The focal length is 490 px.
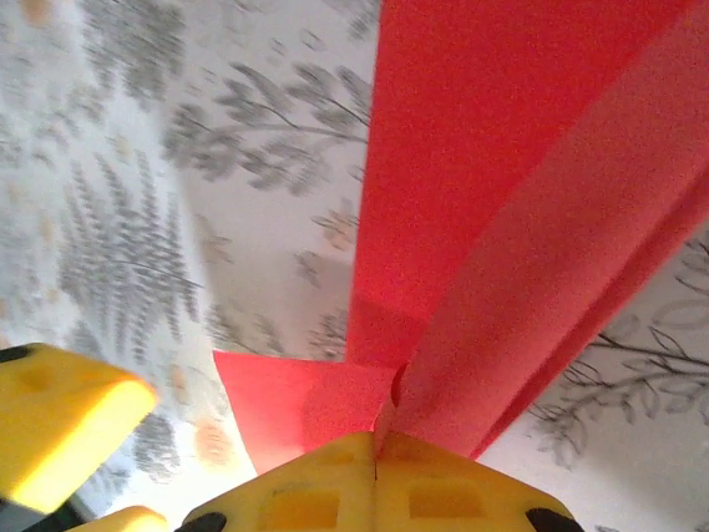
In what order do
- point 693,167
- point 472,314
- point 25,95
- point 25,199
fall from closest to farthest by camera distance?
point 693,167, point 472,314, point 25,95, point 25,199

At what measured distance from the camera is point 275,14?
132mm

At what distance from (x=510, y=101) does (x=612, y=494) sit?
7.8cm

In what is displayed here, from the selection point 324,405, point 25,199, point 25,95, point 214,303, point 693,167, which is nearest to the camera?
point 693,167

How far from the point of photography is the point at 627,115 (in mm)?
77

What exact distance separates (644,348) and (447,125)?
0.057m

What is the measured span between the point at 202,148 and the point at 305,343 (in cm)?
7.5

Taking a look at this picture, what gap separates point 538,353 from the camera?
0.092m

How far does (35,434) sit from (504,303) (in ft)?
0.446

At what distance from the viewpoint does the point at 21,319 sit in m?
0.369

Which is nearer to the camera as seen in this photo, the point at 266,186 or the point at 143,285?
the point at 266,186

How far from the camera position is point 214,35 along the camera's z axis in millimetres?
151

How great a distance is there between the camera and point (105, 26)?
19.9 centimetres

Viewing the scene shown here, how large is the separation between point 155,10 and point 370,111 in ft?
0.353

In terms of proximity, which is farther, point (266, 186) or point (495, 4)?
point (266, 186)

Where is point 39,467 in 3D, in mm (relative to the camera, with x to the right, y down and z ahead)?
(-96, 61, 148)

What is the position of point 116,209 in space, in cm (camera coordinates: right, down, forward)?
(-10.7, -2.5, 22.1)

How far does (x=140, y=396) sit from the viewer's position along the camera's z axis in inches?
5.83

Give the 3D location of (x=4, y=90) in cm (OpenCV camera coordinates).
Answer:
(-21.4, -10.7, 30.2)

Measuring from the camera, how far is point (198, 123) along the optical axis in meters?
0.165

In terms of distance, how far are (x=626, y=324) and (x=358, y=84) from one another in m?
0.079

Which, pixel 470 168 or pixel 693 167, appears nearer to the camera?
pixel 693 167

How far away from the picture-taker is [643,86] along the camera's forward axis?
0.075 metres
